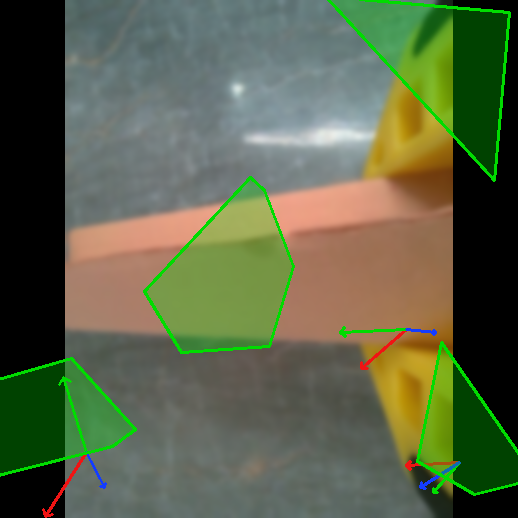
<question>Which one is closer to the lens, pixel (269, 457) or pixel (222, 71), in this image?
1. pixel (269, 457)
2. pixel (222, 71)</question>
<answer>1</answer>
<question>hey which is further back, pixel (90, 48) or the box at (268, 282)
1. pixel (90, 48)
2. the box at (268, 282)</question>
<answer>1</answer>
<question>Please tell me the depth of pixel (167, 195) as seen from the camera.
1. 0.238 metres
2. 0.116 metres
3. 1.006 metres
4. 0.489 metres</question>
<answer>1</answer>
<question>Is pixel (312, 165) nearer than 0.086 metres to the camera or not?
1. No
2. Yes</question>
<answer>1</answer>
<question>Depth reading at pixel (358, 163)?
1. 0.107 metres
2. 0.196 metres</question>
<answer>2</answer>
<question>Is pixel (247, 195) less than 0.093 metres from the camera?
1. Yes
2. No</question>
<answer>2</answer>
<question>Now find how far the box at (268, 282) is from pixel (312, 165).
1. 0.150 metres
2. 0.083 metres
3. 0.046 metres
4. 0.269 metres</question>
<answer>1</answer>
